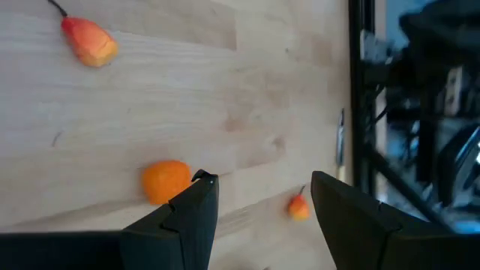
To center the small round orange toy fruit at <166, 181> on the tool axis, the gripper moves 7.3 centimetres to the left and 4.8 centimetres down.
Only counting the approach direction, the small round orange toy fruit at <166, 181> is forward of the fingertip plane by 8.1 centimetres.
